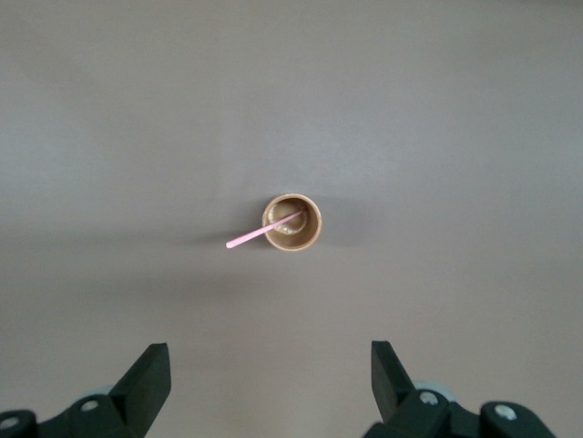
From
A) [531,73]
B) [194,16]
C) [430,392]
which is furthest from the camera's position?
[531,73]

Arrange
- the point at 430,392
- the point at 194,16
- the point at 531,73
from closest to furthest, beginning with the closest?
the point at 430,392 → the point at 194,16 → the point at 531,73

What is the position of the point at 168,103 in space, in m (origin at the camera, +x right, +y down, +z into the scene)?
(-0.205, -0.190, 0.572)

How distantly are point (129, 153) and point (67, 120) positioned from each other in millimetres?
110

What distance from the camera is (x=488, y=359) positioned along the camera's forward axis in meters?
0.65

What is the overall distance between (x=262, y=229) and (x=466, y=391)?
511 millimetres

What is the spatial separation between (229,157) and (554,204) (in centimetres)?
57.9

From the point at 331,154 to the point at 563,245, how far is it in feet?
1.49

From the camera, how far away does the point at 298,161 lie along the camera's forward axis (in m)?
0.59

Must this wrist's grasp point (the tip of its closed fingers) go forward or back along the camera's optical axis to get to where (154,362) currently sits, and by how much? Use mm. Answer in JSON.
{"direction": "back", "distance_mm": 29}

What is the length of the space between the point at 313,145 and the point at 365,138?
0.291ft

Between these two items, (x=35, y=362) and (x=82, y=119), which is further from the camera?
(x=35, y=362)

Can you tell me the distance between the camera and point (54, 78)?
0.56 metres

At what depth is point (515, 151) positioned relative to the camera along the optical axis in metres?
0.61

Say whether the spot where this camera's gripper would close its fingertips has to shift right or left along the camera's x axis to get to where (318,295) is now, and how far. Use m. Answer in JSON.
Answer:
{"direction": "right", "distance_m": 0.054}

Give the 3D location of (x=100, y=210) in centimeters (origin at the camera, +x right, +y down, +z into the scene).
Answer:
(-32.2, -1.7, 58.5)

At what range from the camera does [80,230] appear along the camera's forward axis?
23.09 inches

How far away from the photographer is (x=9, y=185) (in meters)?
0.57

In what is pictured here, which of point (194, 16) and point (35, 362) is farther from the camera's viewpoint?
point (35, 362)

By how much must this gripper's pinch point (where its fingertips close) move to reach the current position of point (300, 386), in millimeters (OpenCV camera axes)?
(22, 241, 472)

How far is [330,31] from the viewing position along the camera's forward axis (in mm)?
573

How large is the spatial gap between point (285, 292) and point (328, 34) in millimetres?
438

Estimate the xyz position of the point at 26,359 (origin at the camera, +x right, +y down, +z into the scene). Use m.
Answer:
(-0.463, 0.241, 0.605)

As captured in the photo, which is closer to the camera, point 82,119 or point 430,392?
point 430,392

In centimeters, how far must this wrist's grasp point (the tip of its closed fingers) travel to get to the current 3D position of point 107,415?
7.6

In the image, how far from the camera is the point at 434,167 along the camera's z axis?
605 millimetres

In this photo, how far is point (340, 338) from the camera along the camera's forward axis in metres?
0.63
